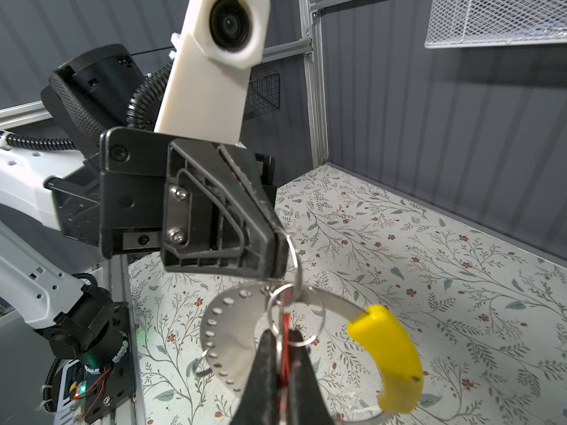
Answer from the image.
As far as I can tell, the spot at pixel (223, 154) is 0.125 meters from the camera.
The range from the camera to the spot at pixel (169, 246) is 0.119 meters.
Seen from the camera, the spot at pixel (136, 170) lies at a depth of 0.116 meters.
Looking through the camera, the spot at pixel (353, 237) is about 0.583 meters away.
